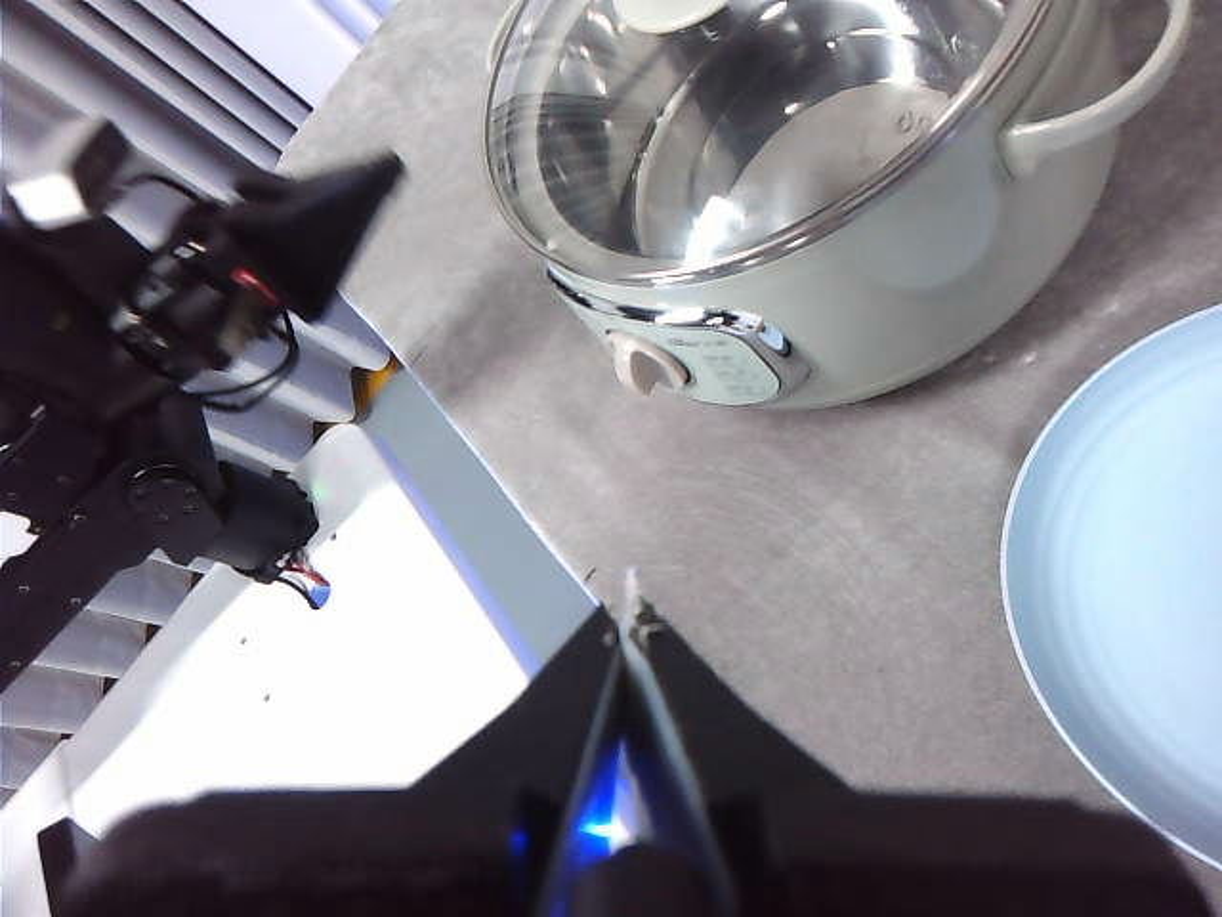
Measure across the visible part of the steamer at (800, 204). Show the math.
True size: about 23.6 cm
Opposite edges: (499, 204), (1096, 204)
Apparent size = 1096 - 499 = 597 px
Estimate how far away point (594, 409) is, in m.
0.475
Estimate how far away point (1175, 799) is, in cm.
27.9
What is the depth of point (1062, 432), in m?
0.324
